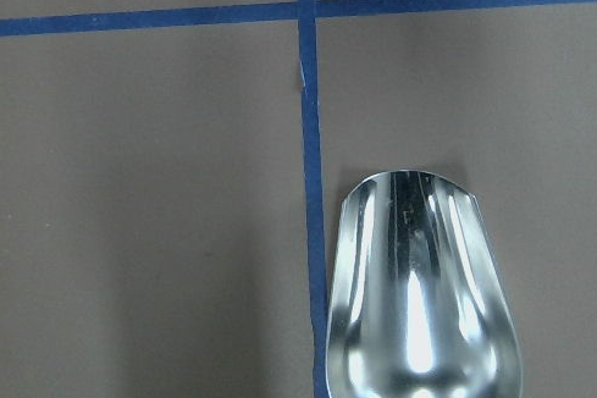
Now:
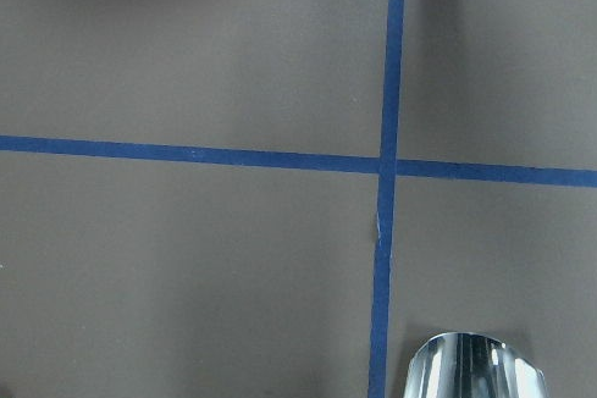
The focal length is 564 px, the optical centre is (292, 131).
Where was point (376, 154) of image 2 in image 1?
out of view
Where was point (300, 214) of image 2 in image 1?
[219, 72]
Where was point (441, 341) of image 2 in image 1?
[372, 183]
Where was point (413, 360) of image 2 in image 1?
[345, 205]
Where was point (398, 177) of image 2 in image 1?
[319, 20]
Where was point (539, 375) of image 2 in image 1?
[472, 200]
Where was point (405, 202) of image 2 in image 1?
[328, 45]
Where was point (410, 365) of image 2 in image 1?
[343, 210]
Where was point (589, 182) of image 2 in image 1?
[518, 1]
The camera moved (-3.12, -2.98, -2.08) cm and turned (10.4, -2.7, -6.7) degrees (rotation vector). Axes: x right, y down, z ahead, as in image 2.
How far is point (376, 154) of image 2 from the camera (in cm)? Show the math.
Match in image 1: out of view, so can't triangulate
Depth ≈ 35.2 cm
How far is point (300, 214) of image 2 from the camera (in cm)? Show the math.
Match in image 1: (219, 72)
Lens distortion: small
Corrected for the turn = (219, 72) rotated by (-10.4, 2.7, 6.7) degrees = (247, 168)
Disparity in x = 247 - 300 = -53 px
Pixels from centre = 247 - 292 = -45 px
Depth = (focal length · move right - pixels from centre · move ahead) / disparity = (564 · (-3.12) - (-45) · (-2.08)) / (-53) = (-1759.68 - 93.6) / (-53) = -1853.28 / (-53) = 35.0 cm
